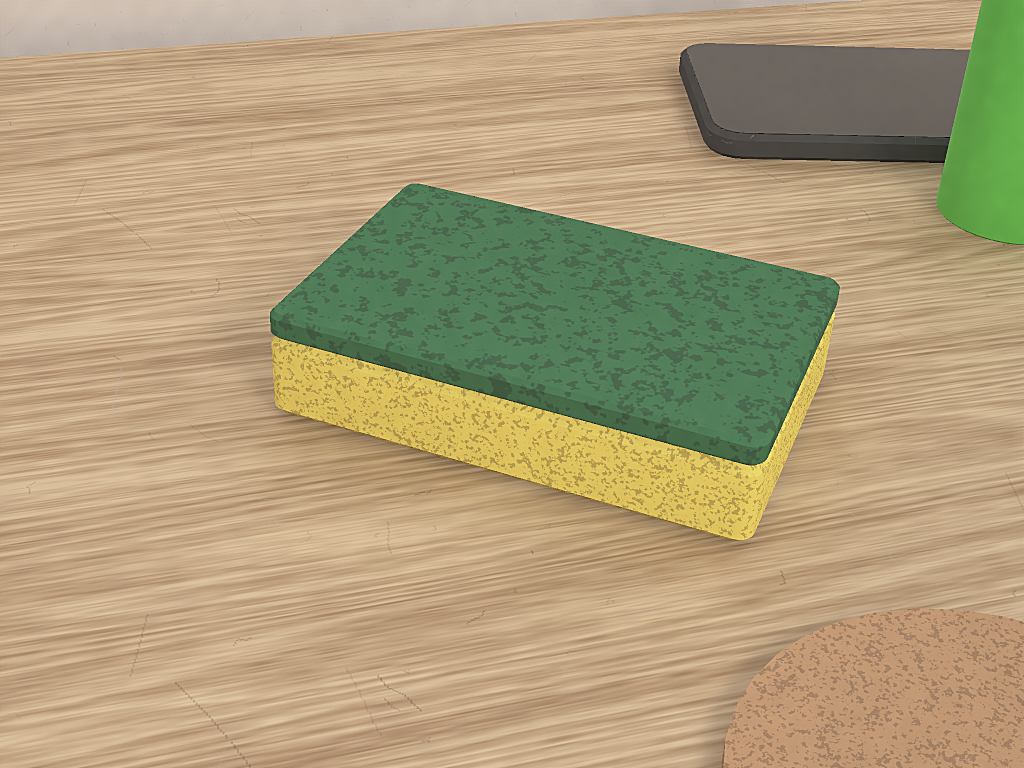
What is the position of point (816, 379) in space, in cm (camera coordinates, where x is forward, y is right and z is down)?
(32.9, 6.8, -0.1)

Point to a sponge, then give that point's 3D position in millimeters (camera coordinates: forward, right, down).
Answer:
(561, 354), at (299, 10, -6)

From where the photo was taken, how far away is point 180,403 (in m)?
0.32

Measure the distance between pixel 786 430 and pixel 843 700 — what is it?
0.212 feet

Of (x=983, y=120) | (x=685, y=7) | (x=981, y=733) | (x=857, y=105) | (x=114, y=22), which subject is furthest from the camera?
(x=685, y=7)

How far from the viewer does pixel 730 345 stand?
1.000 feet

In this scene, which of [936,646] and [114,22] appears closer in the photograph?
[936,646]

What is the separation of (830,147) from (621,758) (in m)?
0.24

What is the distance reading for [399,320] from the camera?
0.31m

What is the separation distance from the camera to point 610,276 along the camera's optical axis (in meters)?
0.33

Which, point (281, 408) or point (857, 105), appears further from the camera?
point (857, 105)

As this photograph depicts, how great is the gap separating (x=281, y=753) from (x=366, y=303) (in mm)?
105

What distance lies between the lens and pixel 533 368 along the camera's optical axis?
295 mm

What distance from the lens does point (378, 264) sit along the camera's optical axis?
326mm

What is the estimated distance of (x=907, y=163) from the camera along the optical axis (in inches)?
17.39

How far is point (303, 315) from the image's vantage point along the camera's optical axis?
1.009 ft

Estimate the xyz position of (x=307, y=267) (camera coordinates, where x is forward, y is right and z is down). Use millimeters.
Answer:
(375, -52, -30)

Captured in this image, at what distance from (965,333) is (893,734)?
144mm
